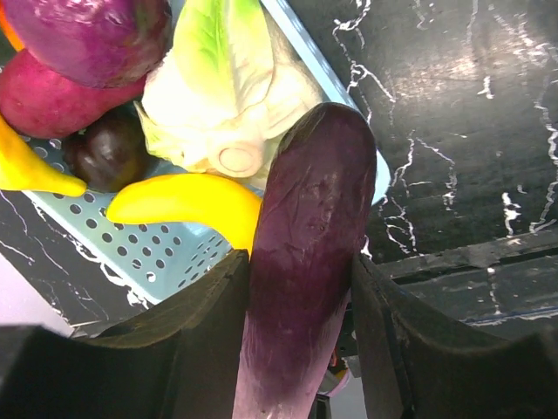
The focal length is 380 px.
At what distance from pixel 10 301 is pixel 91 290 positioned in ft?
0.389

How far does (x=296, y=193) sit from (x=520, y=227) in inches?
10.00

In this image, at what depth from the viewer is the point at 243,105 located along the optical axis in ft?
0.675

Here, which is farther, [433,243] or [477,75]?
[433,243]

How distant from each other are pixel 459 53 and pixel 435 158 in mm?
76

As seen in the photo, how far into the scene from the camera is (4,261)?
0.444 m

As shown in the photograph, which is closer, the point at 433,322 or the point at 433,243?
the point at 433,322

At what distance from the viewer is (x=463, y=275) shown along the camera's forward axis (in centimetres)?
33.9

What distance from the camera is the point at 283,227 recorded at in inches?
5.41

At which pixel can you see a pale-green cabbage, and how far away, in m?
(220, 96), 0.199 m

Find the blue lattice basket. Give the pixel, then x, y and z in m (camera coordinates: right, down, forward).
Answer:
(142, 252), at (-0.108, 0.034, 0.307)

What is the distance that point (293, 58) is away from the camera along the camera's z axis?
0.676ft

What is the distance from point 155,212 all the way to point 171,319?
0.198 m

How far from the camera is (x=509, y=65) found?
0.787 ft

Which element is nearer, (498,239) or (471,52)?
(471,52)

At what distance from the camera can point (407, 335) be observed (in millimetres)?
69

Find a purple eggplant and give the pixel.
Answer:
(317, 226)

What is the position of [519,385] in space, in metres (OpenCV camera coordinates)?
(0.025, 0.019, 0.038)

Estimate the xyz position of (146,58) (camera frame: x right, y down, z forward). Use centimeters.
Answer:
(-6.7, -7.7, 19.8)

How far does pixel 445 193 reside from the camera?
11.67 inches
